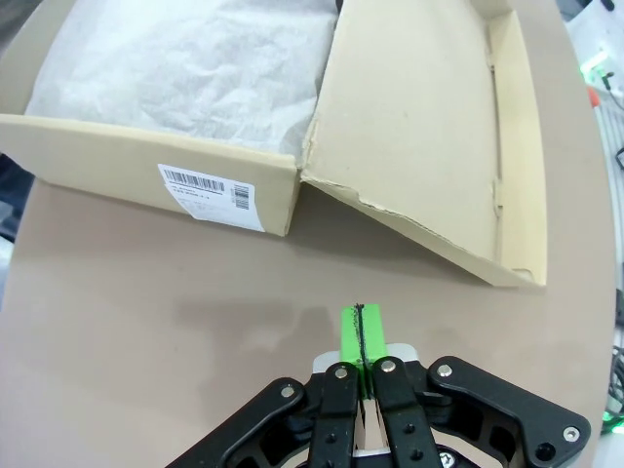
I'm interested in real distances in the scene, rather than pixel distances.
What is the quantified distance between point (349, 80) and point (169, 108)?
10.2 cm

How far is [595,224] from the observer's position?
307 mm

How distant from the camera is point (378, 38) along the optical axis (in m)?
0.185

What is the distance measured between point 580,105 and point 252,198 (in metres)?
0.444

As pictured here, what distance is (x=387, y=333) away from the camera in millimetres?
252

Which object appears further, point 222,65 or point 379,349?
point 222,65

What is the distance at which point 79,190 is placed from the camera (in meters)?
0.235

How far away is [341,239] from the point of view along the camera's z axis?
0.261 metres

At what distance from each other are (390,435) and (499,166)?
0.299 m

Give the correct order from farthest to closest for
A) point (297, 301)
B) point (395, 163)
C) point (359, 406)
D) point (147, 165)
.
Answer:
point (297, 301), point (395, 163), point (147, 165), point (359, 406)

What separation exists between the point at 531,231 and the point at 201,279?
0.266m

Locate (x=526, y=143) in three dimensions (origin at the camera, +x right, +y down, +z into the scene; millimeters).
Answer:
(193, -100, 279)

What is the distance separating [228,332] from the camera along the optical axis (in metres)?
0.234

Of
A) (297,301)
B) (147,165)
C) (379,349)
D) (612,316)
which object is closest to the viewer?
(379,349)

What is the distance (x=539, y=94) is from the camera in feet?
1.091

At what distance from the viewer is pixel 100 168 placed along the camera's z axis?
0.174 meters

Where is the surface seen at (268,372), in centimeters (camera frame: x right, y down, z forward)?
(-3.6, 8.4, 23.3)

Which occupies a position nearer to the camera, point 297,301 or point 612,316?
point 297,301

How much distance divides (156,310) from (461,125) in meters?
0.266

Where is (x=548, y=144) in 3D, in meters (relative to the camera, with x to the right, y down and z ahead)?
(0.249, -0.116, 0.317)

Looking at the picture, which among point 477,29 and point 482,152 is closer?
point 482,152

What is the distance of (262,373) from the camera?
0.760 feet

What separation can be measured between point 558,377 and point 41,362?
449mm
